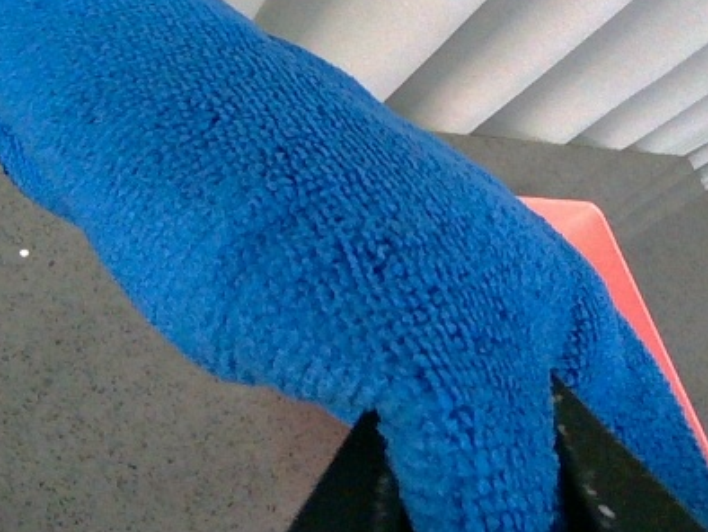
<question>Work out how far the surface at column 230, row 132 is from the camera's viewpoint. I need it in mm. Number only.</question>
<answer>96</answer>
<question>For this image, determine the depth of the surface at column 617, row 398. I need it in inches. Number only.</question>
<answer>4.6</answer>
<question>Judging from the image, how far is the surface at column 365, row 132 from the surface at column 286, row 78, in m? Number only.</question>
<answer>0.017</answer>
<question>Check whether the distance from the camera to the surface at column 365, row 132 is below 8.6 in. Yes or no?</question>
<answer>Yes.</answer>
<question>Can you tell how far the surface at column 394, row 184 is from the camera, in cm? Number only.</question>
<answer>9.1</answer>
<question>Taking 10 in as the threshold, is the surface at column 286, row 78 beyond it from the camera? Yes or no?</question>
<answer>No.</answer>
